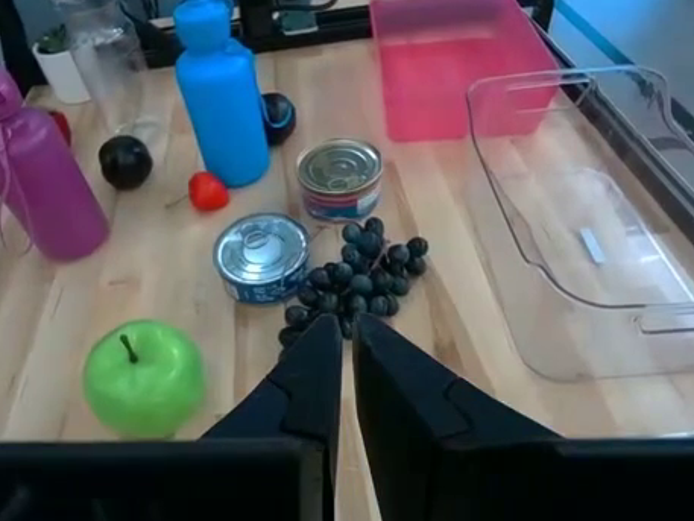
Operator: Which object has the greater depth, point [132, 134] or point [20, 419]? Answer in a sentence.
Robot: Of point [132, 134] and point [20, 419], the more remote from the camera is point [132, 134].
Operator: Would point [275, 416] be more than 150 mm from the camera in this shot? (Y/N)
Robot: N.
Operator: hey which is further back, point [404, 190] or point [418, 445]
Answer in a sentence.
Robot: From the camera's viewpoint, the farther of point [404, 190] and point [418, 445] is point [404, 190].
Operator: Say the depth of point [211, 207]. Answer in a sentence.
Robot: Point [211, 207] lies at roughly 499 mm from the camera.
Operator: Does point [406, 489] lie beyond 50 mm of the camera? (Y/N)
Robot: Y.
